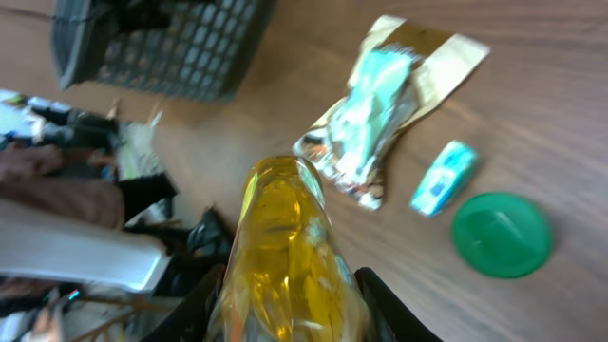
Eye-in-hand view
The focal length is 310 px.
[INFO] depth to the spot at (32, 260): 12.8 inches.
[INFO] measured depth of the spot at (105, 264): 14.8 inches.
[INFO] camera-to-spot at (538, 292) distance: 10.8 inches.
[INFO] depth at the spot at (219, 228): 22.7 inches.
